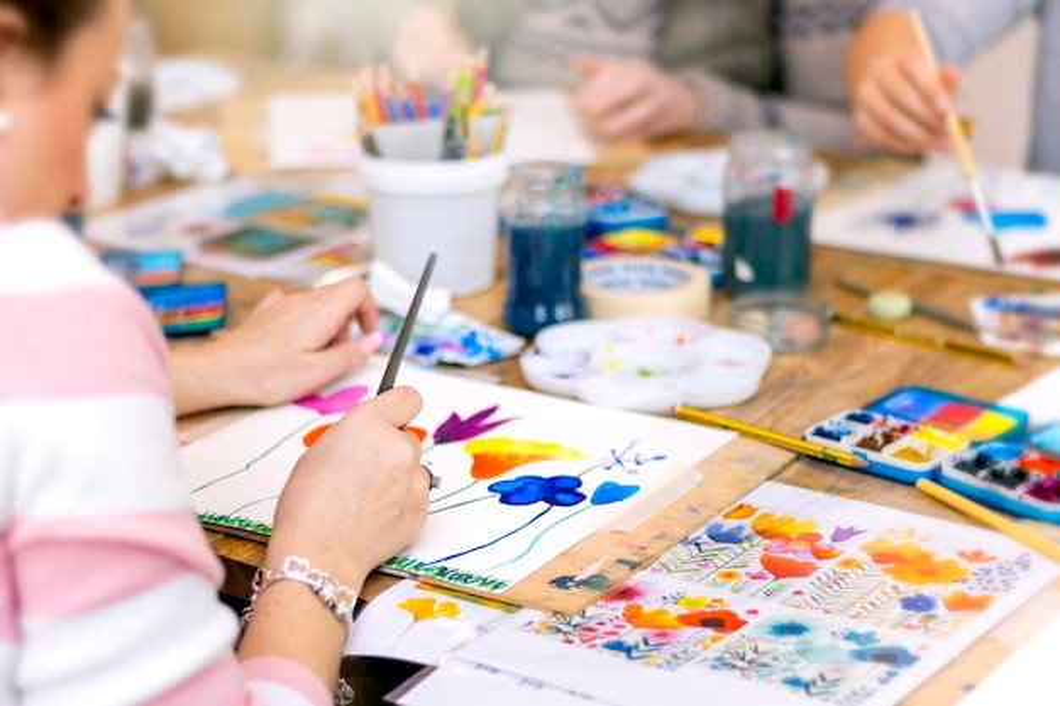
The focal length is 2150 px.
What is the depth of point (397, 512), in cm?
119.8
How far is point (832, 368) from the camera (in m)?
1.445
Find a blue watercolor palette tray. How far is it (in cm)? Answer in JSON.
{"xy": [916, 430], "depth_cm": 132.4}
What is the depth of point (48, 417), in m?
0.962
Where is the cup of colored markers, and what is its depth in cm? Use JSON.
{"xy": [434, 175], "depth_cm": 153.5}
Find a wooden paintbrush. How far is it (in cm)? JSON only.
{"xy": [960, 143], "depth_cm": 169.0}
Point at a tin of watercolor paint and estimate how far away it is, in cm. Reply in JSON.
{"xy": [889, 442], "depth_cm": 131.0}
